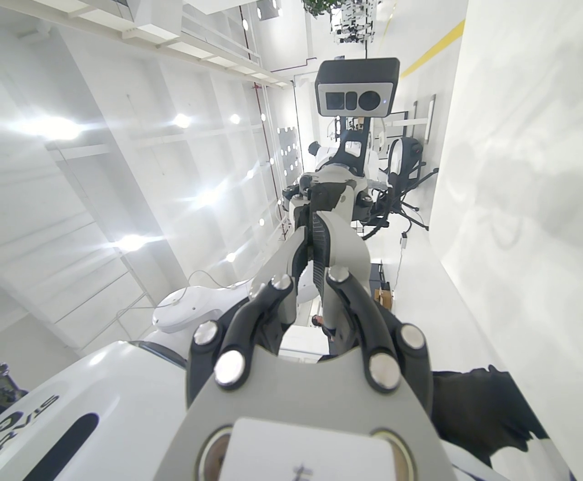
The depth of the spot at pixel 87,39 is 344 cm.
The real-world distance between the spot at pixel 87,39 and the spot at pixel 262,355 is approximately 602 cm.
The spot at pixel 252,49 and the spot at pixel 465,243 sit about 808 cm from each other.
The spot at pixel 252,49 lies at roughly 609 cm from the camera.
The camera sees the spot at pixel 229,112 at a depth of 581 cm.
